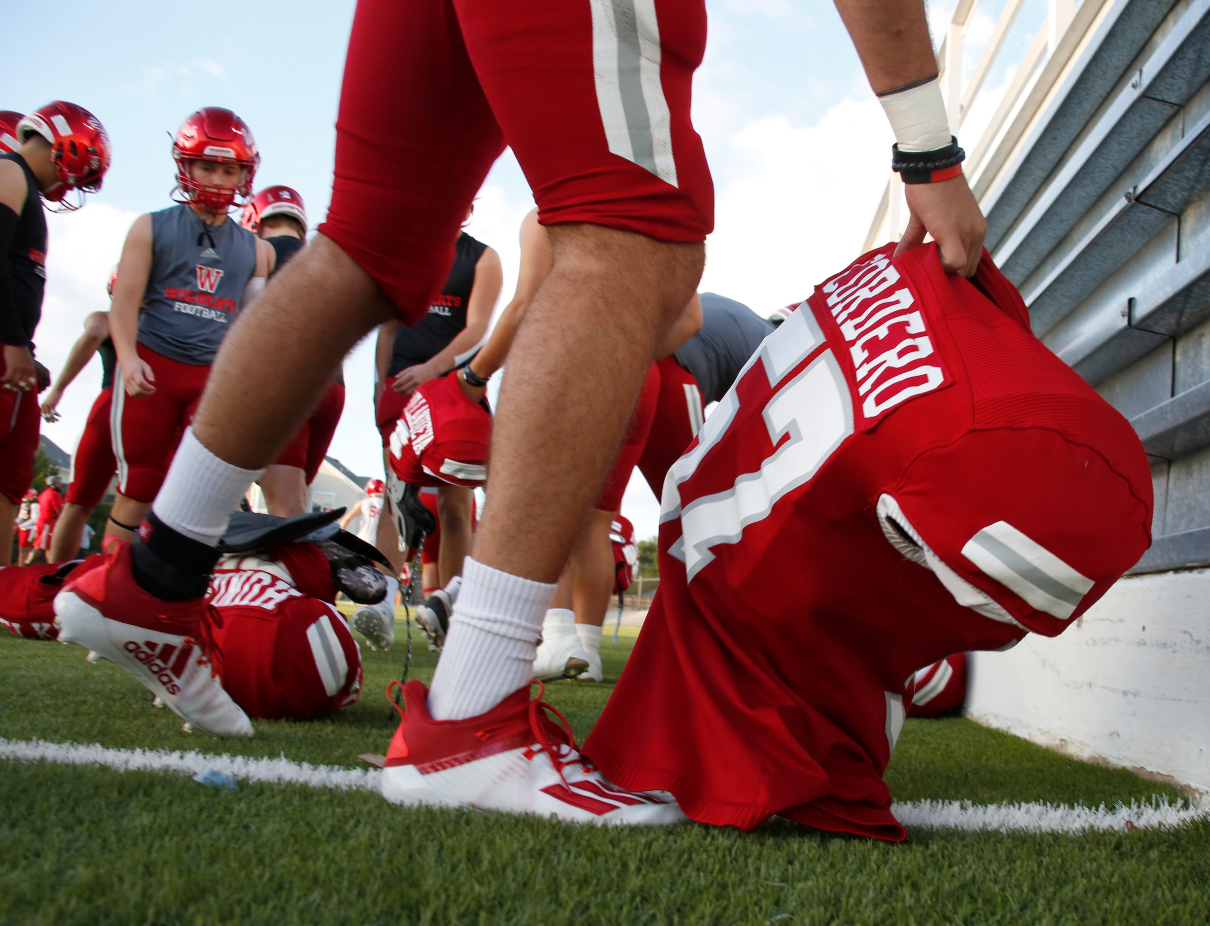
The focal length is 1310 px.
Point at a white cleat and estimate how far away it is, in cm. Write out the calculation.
Position in the image: (508, 767)
Opposite edges: (392, 741), (683, 813)
Size in the image = sqrt((683 - 392)^2 + (813 - 741)^2) = 300 px
Real size ≈ 27.5 cm
Depth = focal length * real size / size in the image = 1310 * 27.5 / 300 = 120.1 cm
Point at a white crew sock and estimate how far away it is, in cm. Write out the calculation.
Position in the image: (488, 642)
Opposite edges: (453, 719), (517, 576)
Size in the image = sqrt((517 - 453)^2 + (719 - 576)^2) = 157 px
Real size ≈ 14.6 cm
Depth = focal length * real size / size in the image = 1310 * 14.6 / 157 = 121.8 cm
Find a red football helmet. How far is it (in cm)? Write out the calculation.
Position in the image: (214, 147)
Opposite edges: (213, 214), (214, 107)
Size in the image = sqrt((214 - 213)^2 + (214 - 107)^2) = 107 px
Real size ≈ 26.5 cm
Depth = focal length * real size / size in the image = 1310 * 26.5 / 107 = 324.4 cm
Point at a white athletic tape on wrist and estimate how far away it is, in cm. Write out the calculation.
Position in the image: (918, 118)
Opposite edges: (904, 89), (936, 149)
Size in the image = sqrt((936 - 904)^2 + (149 - 89)^2) = 68 px
Real size ≈ 6.8 cm
Depth = focal length * real size / size in the image = 1310 * 6.8 / 68 = 131.0 cm
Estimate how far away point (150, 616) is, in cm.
146.6
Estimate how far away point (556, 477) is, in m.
1.21
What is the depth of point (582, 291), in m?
1.24
